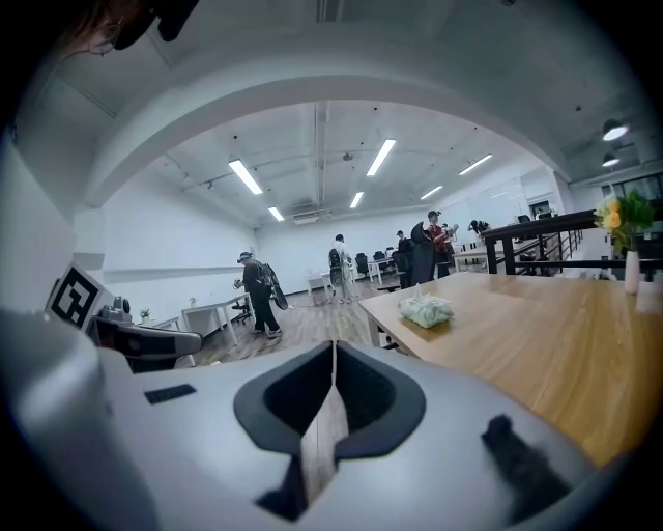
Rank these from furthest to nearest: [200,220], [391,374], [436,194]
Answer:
1. [436,194]
2. [200,220]
3. [391,374]

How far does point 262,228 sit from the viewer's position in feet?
18.604

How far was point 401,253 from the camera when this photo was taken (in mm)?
2096

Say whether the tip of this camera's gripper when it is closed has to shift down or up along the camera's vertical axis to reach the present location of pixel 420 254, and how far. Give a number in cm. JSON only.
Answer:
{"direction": "up", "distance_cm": 15.1}

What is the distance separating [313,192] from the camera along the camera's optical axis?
4.900m

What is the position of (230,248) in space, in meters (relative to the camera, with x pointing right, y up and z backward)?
(-3.134, 0.500, -4.129)

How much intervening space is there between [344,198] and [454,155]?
4.139 meters

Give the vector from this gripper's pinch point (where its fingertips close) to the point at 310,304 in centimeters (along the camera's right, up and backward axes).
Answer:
(-68.8, -100.8, -402.3)

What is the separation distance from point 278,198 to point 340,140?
8.820 ft

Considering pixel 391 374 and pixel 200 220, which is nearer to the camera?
pixel 391 374

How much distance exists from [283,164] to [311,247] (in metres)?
3.084

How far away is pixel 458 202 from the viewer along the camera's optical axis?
14.715ft

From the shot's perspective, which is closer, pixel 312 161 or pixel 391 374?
pixel 391 374

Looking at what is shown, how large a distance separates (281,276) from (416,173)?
6253 mm

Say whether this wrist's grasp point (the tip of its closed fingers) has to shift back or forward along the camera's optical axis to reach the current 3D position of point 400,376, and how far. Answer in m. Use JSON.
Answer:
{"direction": "back", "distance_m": 0.051}

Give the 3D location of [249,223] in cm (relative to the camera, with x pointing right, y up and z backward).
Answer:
(-320.9, 154.2, -525.6)

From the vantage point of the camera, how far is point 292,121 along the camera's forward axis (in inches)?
81.29

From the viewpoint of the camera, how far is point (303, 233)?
226.01 inches

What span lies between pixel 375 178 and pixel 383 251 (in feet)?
8.705

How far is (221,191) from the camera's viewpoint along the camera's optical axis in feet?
10.848

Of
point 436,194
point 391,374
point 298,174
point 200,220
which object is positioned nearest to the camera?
point 391,374

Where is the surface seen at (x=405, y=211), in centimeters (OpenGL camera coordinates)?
(279.5, 217.7, -581.2)

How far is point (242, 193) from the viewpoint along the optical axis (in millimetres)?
3762

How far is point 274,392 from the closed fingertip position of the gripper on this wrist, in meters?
0.057

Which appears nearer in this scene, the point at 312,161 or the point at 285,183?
the point at 312,161

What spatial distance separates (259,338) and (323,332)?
1191mm

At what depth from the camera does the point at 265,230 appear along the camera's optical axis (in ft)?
18.654
